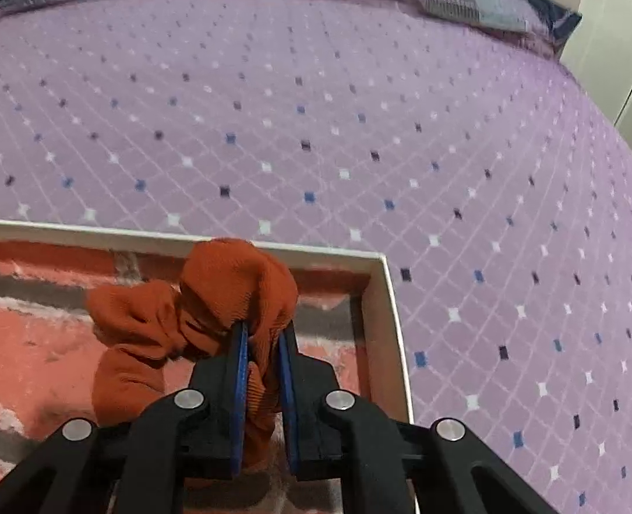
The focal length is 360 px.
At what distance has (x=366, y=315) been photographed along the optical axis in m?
0.174

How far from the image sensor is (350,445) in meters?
0.066

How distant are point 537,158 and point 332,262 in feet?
1.012

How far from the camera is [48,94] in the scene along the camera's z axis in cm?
25.2

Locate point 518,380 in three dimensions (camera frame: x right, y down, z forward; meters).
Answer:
(0.117, 0.069, 0.173)

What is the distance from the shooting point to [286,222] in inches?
8.23

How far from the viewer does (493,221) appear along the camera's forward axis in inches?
9.74

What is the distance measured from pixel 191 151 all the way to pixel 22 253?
0.433 ft

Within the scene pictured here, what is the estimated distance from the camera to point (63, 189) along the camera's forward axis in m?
0.188

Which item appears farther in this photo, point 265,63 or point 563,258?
point 265,63

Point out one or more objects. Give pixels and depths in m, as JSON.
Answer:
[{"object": "box", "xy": [392, 313], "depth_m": 0.149}, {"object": "orange scrunchie", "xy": [199, 313], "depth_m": 0.117}]

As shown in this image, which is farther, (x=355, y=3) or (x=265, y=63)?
(x=355, y=3)

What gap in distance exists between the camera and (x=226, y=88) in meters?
0.290

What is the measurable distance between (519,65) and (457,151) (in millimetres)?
515

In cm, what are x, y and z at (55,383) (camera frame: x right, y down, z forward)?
(-11.4, 6.0, 12.4)

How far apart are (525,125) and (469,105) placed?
86 mm

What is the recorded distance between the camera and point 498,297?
0.673 feet

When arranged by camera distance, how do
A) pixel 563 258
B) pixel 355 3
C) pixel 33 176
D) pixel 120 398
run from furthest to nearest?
pixel 355 3 > pixel 563 258 > pixel 33 176 > pixel 120 398
